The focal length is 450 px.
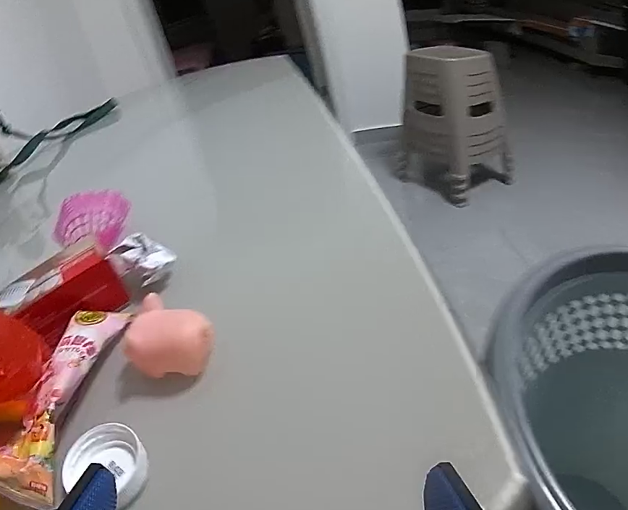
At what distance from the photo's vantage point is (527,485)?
139mm

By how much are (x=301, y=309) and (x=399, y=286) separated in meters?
0.055

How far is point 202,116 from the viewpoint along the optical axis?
634mm

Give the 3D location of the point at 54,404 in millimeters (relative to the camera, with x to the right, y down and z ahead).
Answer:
(-120, 64, 171)

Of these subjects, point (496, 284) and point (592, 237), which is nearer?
point (496, 284)

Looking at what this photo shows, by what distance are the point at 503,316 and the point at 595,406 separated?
0.643ft

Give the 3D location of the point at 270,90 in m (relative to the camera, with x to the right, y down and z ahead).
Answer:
(-0.063, -0.266, 0.678)

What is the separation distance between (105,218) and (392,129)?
2.275 metres

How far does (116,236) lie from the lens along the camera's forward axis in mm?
343

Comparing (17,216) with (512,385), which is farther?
(17,216)

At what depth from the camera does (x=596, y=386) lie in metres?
0.318

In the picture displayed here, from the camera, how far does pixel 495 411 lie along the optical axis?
16.6 cm

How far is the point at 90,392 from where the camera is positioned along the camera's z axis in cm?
21.1

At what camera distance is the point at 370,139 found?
2.427 m

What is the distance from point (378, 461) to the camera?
15.6cm

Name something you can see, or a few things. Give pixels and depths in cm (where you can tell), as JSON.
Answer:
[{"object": "pink snack wrapper", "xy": [51, 405], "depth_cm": 17.0}, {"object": "white cap", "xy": [116, 456], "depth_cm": 17.0}, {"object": "pink mesh cup", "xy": [92, 215]}, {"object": "beige stool", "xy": [456, 119], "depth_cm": 156.3}, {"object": "silver foil wrapper", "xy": [145, 257], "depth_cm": 26.7}, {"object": "grey perforated basket", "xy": [507, 333], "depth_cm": 22.1}]

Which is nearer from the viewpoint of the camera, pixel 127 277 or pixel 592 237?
pixel 127 277

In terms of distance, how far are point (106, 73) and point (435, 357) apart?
2.271m
